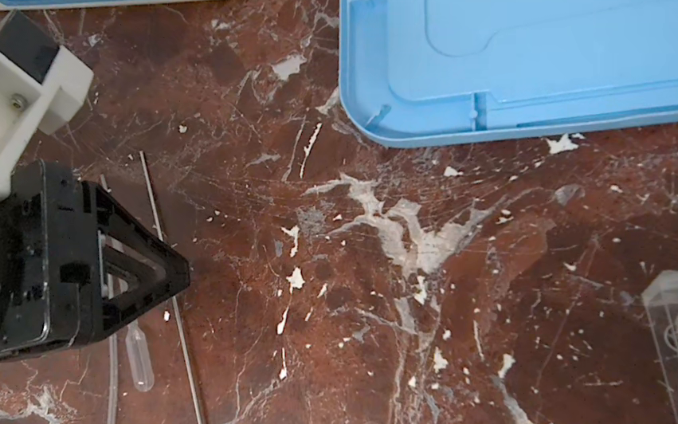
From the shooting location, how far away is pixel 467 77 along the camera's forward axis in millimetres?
288

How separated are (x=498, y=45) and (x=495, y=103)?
0.029m

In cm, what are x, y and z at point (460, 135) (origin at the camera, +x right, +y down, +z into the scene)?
(5.6, -3.4, 27.2)

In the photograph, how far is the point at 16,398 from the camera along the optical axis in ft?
1.050

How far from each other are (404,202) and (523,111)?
2.69 inches

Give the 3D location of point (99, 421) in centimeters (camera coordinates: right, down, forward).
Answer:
(-14.2, 11.6, 29.8)

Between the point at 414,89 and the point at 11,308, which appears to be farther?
the point at 414,89

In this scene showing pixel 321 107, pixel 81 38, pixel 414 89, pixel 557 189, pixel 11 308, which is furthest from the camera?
pixel 81 38

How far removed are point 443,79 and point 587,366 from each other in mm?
144

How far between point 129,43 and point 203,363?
228 millimetres

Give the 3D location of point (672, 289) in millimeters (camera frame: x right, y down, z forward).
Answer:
(131, 30, 235)

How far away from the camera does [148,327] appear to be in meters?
0.307

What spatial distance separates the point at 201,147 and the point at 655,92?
23.7 centimetres

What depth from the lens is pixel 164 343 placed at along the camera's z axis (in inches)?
11.86

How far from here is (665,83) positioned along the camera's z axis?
0.852ft

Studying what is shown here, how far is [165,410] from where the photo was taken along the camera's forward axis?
11.37 inches

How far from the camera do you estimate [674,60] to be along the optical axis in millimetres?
262

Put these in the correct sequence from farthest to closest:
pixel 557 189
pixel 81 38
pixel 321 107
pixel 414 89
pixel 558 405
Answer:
pixel 81 38 > pixel 321 107 > pixel 414 89 > pixel 557 189 > pixel 558 405

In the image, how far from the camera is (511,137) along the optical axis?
268 millimetres

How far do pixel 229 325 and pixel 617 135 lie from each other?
8.23 inches

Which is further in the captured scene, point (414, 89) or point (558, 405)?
point (414, 89)

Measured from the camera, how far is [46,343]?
0.632 feet
